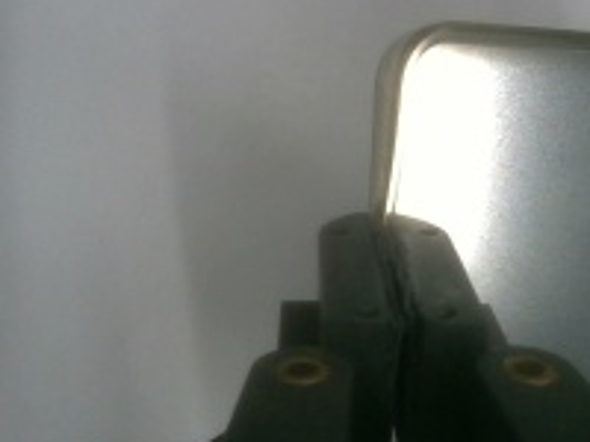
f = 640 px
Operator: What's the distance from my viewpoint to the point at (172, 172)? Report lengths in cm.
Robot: 17.5 centimetres.
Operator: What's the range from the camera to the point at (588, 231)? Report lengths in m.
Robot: 0.115 metres.
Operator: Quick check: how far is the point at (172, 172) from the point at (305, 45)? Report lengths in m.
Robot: 0.055 metres.
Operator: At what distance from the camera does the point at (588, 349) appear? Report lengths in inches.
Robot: 4.7 inches.
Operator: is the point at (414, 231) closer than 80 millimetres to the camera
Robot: No.
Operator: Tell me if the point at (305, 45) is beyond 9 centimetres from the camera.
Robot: Yes.
